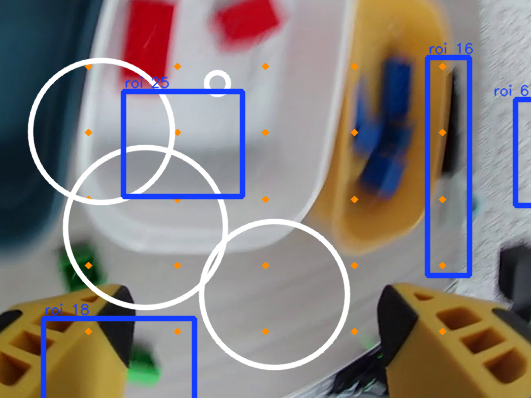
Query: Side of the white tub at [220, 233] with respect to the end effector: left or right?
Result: left
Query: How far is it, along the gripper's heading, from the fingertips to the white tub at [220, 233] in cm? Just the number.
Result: 10.0
